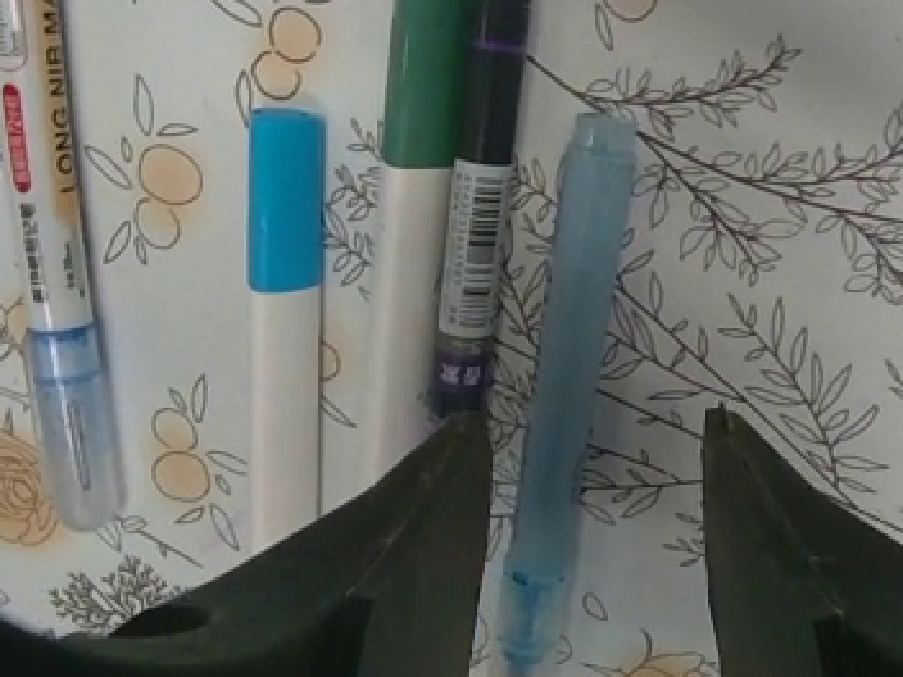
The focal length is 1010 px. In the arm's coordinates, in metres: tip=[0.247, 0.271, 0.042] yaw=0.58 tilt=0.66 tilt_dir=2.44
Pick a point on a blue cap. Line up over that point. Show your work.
Blue cap: pixel (286, 139)
Where the gripper would land: (631, 378)
Error right in the picture ~ -0.057 m
Error up in the picture ~ 0.041 m
Picture right, in the arm's axes = (cos(yaw), sin(yaw)) = (cos(0.58), sin(0.58)) = (0.836, 0.548)
Picture up, in the arm's axes = (-sin(yaw), cos(yaw)) = (-0.548, 0.836)
Move = error right * picture right + error up * picture up = -0.057 * (0.836, 0.548) + 0.041 * (-0.548, 0.836) = (-0.070, 0.003) m
New position = tip + move = (0.247, 0.271) + (-0.070, 0.003) = (0.177, 0.274) m
Length of the move = sqrt((-0.070)**2 + 0.003**2) = 0.070 m
Already lined up (within 0.02 m)? 0.070 >= 0.02, so no
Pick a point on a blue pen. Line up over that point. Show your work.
Blue pen: pixel (599, 165)
Where the gripper would land: (631, 378)
Error right in the picture ~ -0.003 m
Error up in the picture ~ 0.038 m
Picture right, in the arm's axes = (cos(yaw), sin(yaw)) = (cos(0.58), sin(0.58)) = (0.836, 0.548)
Picture up, in the arm's axes = (-sin(yaw), cos(yaw)) = (-0.548, 0.836)
Move = error right * picture right + error up * picture up = -0.003 * (0.836, 0.548) + 0.038 * (-0.548, 0.836) = (-0.023, 0.030) m
New position = tip + move = (0.247, 0.271) + (-0.023, 0.030) = (0.224, 0.301) m
Length of the move = sqrt((-0.023)**2 + 0.030**2) = 0.038 m
Already lined up (within 0.02 m)? 0.038 >= 0.02, so no
